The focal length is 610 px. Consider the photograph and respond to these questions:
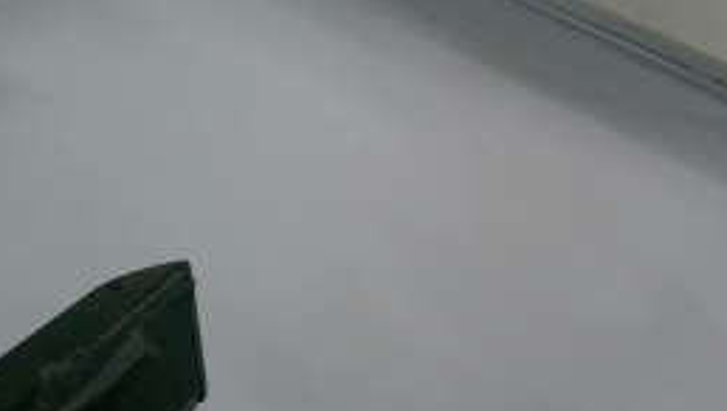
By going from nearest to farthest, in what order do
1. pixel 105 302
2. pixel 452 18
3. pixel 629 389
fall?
pixel 105 302, pixel 629 389, pixel 452 18

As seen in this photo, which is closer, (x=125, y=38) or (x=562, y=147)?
(x=562, y=147)

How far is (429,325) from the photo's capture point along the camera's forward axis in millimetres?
194

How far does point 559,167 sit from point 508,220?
33 mm

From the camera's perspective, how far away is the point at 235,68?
0.29m

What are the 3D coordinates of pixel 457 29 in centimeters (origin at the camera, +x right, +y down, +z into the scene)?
(4.5, -8.2, 28.9)

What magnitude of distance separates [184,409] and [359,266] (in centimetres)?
13.0

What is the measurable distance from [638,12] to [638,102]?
4.4 centimetres

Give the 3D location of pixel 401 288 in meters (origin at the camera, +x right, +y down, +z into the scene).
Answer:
(0.013, 0.028, 0.204)

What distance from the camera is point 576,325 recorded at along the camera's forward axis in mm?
187

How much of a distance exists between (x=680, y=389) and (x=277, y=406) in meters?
0.12

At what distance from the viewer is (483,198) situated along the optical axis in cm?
22.4

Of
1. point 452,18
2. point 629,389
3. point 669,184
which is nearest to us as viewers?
point 629,389

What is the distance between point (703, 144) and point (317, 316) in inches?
6.38

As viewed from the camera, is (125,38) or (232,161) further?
(125,38)

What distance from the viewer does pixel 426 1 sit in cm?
30.6

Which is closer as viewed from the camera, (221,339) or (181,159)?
(221,339)

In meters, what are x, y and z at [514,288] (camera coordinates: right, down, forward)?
(0.050, 0.028, 0.199)

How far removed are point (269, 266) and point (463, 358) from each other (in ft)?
0.25

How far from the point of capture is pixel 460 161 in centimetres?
23.7

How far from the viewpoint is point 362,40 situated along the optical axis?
0.29m

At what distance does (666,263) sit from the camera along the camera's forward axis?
0.20 meters

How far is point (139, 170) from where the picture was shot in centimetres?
25.3
